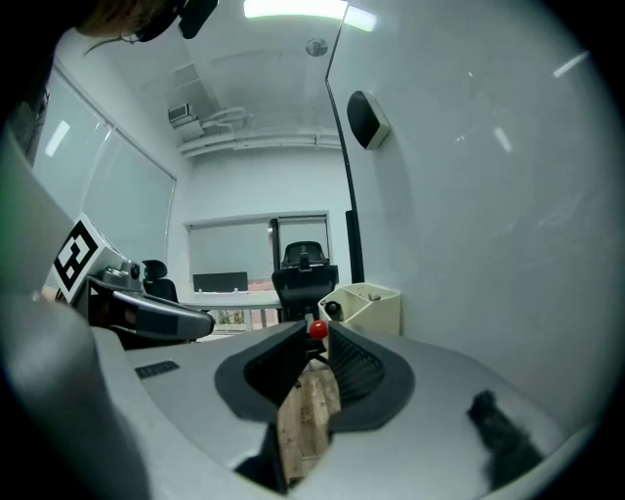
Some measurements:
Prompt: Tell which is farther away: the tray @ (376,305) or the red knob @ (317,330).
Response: The red knob.

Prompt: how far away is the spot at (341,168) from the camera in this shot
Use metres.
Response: Around 2.189 m.

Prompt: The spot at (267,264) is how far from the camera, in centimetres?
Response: 206.1 cm.

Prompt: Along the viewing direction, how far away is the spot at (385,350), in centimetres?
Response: The camera is 6.1 cm from the spot at (385,350).

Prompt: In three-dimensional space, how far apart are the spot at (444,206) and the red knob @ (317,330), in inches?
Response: It's about 9.1 in.

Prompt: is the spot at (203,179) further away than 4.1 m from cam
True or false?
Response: False

